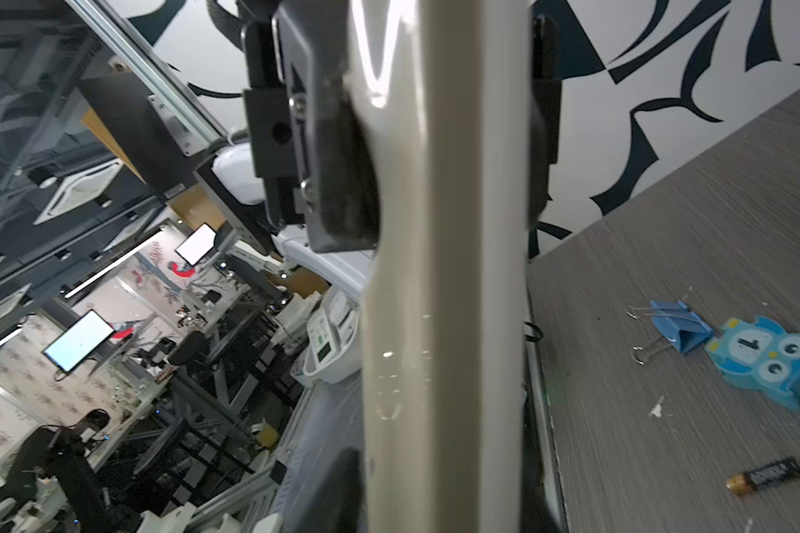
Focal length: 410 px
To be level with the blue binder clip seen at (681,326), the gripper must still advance 9.1 in.
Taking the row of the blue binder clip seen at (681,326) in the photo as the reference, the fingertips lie below it.
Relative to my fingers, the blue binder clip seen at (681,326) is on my right.
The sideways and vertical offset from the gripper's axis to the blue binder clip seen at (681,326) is 9.2 in right and 5.9 in down.
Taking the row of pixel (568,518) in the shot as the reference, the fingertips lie above it.
